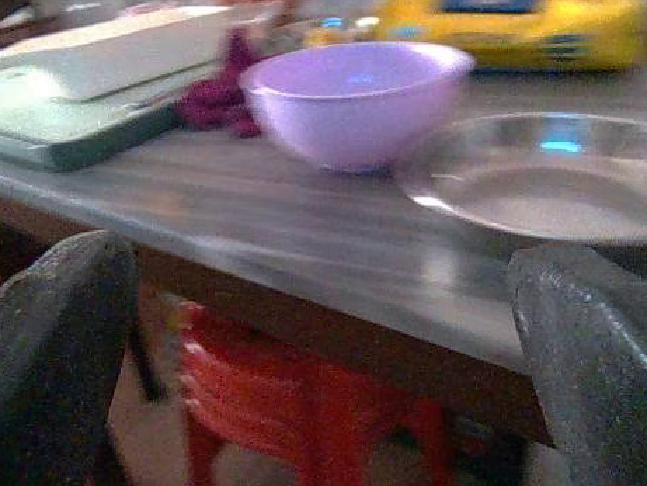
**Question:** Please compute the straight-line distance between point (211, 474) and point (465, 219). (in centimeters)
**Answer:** I'd say 71.3 centimeters.

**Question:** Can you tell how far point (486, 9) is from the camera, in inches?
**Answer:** 20.8 inches from the camera.

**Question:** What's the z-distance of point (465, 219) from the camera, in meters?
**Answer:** Approximately 0.255 meters.

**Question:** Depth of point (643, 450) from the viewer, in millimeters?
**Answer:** Depth: 66 millimeters.

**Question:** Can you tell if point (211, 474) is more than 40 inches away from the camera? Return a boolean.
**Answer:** False

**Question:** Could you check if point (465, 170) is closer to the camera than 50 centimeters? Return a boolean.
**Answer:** True

